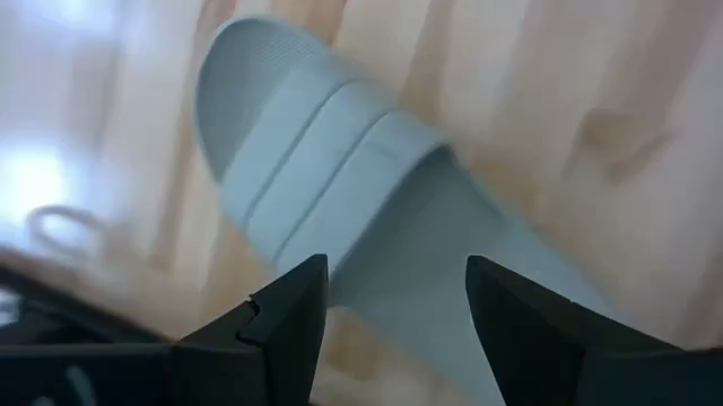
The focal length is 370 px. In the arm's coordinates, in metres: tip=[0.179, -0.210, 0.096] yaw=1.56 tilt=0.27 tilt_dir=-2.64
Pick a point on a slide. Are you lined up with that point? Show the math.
Slide: pixel (329, 148)
Going straight down, the gripper lands at: (407, 215)
Offset right in the picture ≈ -0.033 m
Offset up in the picture ≈ 0.039 m
Picture right, in the arm's axes = (cos(yaw), sin(yaw)) = (cos(1.56), sin(1.56)) = (0.011, 1.000)
Picture up, in the arm's axes = (-sin(yaw), cos(yaw)) = (-1.000, 0.011)
Move = offset right × picture right + offset up × picture up = -0.033 × (0.011, 1.000) + 0.039 × (-1.000, 0.011) = (-0.039, -0.033) m
New position = tip + move = (0.179, -0.210) + (-0.039, -0.033) = (0.140, -0.243) m
Distance to move = √((-0.039)² + (-0.033)²) = 0.051 m
Lined up (within 0.02 m)? 0.051 ≥ 0.02, so no
